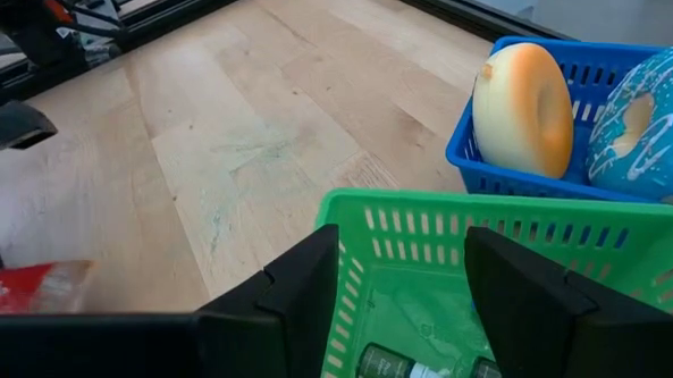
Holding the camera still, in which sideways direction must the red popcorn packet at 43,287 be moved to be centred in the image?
right
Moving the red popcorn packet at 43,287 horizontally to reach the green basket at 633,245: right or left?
right
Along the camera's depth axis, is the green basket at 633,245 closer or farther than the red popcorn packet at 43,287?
closer
